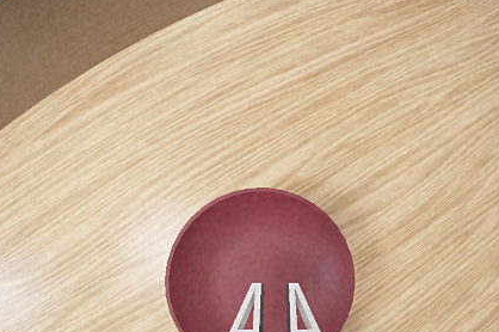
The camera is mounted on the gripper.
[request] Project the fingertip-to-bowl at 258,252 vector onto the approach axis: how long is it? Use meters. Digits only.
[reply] 0.114
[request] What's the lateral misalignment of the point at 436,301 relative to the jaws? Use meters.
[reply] right by 0.152
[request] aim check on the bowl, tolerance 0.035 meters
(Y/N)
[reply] N
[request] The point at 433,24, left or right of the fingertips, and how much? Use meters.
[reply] right by 0.173
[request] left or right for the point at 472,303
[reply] right
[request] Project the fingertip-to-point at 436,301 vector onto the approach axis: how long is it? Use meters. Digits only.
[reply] 0.103
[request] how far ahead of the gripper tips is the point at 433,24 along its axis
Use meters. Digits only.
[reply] 0.279
